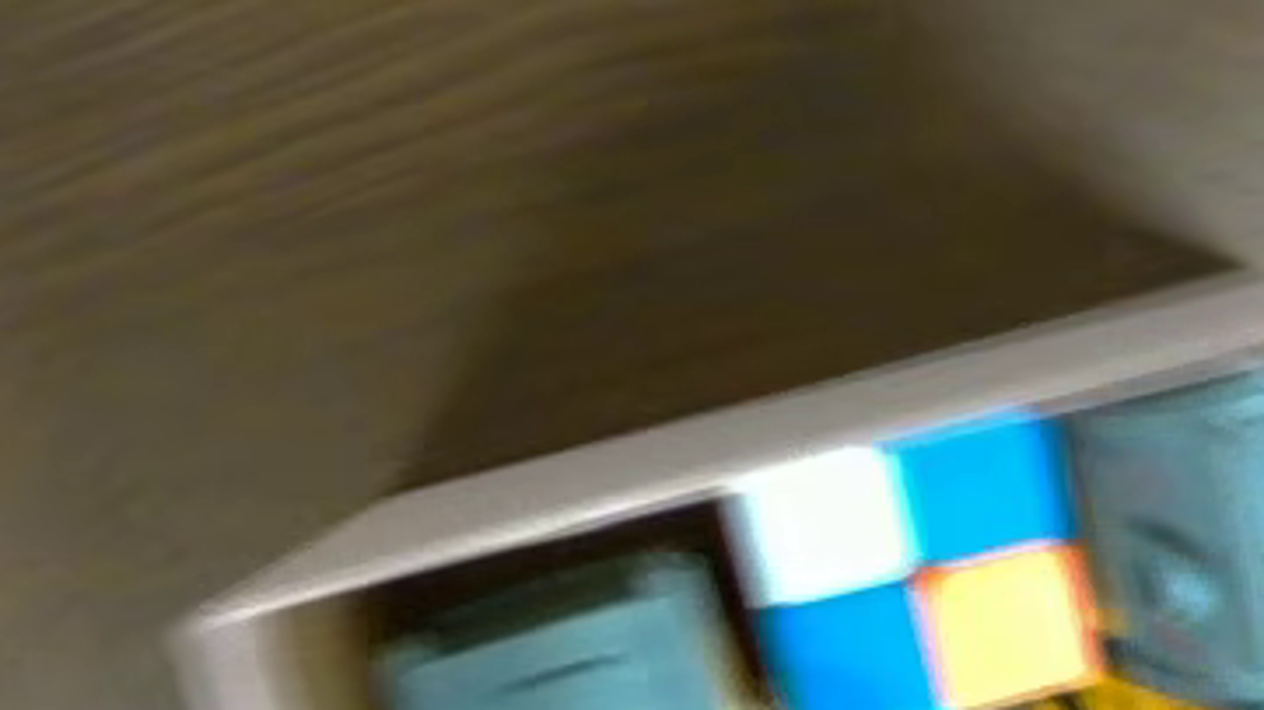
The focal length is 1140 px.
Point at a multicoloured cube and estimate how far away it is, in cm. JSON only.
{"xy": [915, 585], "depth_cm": 18.4}
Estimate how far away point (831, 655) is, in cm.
18.6
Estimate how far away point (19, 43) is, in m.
0.221
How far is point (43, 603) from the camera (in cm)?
23.6
